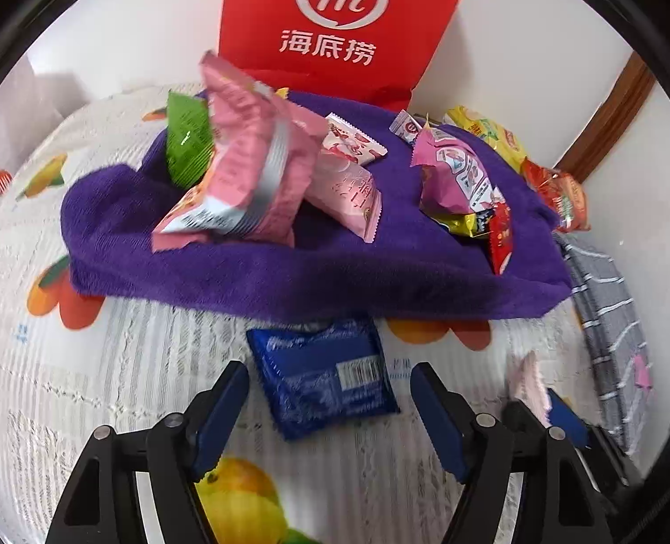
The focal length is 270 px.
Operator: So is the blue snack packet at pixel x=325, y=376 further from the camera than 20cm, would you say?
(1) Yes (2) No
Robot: (2)
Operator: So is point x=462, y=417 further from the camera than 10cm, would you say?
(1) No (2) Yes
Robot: (1)
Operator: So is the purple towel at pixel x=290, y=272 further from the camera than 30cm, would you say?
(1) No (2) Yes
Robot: (1)
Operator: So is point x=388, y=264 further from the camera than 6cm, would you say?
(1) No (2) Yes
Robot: (2)
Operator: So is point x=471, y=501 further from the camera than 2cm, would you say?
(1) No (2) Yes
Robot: (2)
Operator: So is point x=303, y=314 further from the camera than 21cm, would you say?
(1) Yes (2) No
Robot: (2)
